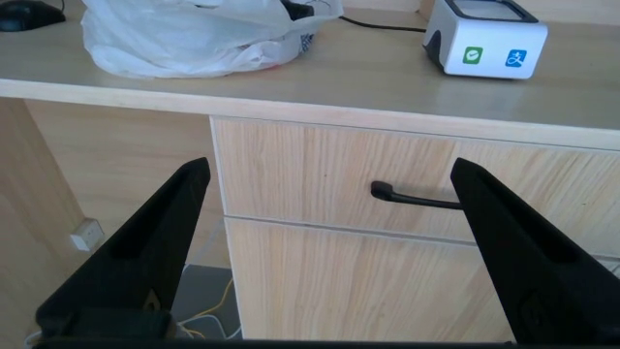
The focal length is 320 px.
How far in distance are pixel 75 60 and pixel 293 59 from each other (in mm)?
236

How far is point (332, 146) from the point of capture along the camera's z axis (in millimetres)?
306

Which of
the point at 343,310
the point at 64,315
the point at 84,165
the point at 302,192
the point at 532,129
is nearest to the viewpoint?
the point at 64,315

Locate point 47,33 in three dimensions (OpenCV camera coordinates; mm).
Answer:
(-331, -189, 406)

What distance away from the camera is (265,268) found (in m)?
0.440

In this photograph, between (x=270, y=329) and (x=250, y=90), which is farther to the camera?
(x=270, y=329)

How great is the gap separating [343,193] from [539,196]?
7.82 inches

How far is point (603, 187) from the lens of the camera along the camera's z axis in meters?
0.302

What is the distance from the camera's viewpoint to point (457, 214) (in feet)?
1.132

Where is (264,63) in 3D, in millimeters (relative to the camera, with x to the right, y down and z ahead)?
(-42, -119, 323)

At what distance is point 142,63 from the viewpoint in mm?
300

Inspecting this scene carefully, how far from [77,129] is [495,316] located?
108.5 cm

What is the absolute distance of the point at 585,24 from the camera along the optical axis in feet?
1.618

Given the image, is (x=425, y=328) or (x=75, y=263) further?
(x=75, y=263)

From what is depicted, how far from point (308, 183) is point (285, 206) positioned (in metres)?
0.046

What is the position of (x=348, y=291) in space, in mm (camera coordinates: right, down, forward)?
(61, 159, 452)

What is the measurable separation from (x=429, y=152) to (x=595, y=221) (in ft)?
0.679

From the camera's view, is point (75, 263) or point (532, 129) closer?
point (532, 129)

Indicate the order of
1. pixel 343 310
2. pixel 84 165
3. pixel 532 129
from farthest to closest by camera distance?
pixel 84 165 > pixel 343 310 > pixel 532 129

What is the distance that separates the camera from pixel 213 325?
1052 mm

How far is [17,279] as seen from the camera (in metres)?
0.918

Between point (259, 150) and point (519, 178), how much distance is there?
0.846 ft

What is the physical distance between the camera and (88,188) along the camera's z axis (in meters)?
1.062
